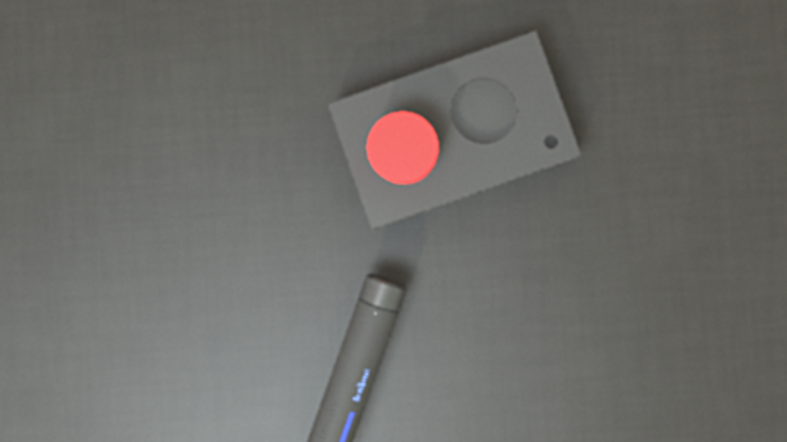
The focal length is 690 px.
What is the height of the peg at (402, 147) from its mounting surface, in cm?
1.3
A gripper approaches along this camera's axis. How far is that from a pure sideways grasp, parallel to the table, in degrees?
86
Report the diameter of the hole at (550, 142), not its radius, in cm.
0.6
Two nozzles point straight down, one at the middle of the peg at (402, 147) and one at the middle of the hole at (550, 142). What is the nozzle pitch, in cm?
6.0
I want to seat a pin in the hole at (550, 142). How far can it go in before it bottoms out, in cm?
0.4
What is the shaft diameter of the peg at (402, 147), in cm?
2.7
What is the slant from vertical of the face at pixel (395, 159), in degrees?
90
